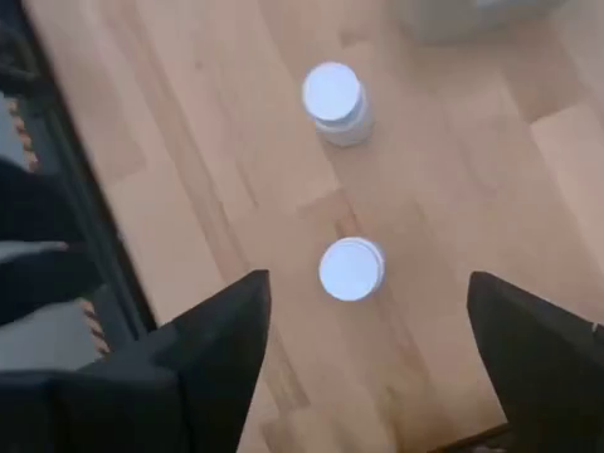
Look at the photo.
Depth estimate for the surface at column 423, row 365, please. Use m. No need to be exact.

0.29 meters.

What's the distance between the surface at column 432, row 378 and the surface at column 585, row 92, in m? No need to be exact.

0.23 meters.

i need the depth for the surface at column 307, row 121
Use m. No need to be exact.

0.32 meters.

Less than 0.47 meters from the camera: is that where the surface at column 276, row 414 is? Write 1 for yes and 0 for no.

1

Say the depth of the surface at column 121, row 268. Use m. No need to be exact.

0.35 meters.

